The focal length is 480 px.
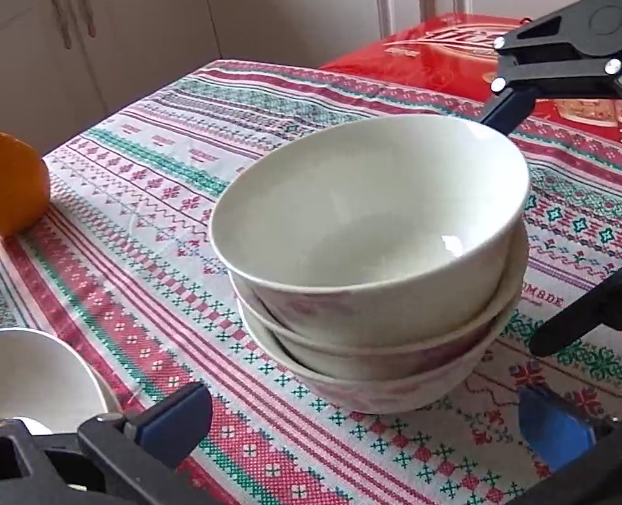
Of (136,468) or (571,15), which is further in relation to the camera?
(571,15)

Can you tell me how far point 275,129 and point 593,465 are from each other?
37.4 cm

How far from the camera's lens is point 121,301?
27.5 centimetres

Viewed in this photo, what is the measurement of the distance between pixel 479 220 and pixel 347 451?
107mm

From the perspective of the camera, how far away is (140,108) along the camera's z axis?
51.7 centimetres

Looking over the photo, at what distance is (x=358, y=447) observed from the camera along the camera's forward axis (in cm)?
18.1

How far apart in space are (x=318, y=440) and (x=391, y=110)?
0.992ft

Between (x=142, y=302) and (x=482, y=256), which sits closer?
(x=482, y=256)

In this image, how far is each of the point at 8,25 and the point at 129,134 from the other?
65.1cm

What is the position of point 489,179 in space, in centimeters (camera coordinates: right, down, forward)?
(6.7, -2.8, 17.0)

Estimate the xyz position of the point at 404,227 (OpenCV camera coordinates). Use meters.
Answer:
(0.040, -0.011, 0.203)

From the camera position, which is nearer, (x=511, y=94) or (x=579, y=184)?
(x=511, y=94)

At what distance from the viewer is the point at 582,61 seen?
168 millimetres

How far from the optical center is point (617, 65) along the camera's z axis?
151 mm

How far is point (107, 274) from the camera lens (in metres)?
0.299

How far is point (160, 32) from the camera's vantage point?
107.6cm

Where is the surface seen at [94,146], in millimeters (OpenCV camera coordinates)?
(-233, -114, 466)

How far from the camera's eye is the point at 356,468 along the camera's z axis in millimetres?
175

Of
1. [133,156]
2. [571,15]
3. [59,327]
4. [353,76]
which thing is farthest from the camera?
[353,76]

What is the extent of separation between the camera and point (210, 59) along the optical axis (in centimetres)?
122.6

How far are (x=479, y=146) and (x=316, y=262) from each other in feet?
0.273

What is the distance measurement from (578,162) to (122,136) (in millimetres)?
430

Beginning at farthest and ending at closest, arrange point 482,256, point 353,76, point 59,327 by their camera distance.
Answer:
1. point 353,76
2. point 59,327
3. point 482,256
